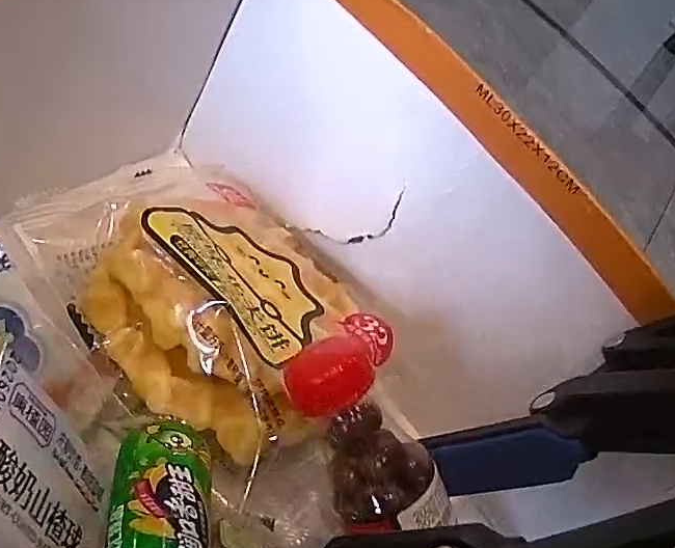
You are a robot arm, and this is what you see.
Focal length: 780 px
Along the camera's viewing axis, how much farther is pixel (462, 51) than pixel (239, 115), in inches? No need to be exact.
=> 46in.
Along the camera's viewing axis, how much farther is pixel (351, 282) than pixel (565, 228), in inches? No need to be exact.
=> 2in.
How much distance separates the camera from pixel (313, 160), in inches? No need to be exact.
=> 10in.
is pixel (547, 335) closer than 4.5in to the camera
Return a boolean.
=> False
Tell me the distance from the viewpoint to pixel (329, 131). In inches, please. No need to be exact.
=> 10in.
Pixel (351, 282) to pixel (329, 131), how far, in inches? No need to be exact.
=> 2in.
